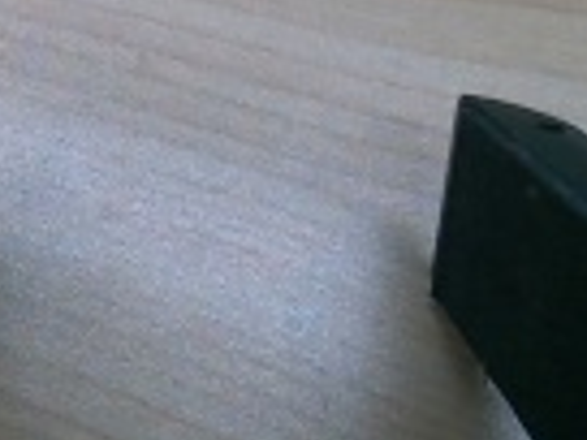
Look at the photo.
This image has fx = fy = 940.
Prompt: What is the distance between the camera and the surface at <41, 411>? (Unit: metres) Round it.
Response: Estimated at 0.10 m.

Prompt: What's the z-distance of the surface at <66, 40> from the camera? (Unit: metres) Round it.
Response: That's 0.12 m.

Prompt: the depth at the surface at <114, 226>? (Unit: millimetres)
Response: The camera is 112 mm from the surface at <114, 226>.

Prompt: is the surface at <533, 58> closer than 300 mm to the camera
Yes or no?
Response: yes

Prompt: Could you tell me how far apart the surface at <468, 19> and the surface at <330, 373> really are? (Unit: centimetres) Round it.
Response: The distance is about 5 cm.

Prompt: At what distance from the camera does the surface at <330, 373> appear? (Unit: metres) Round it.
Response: 0.11 m.

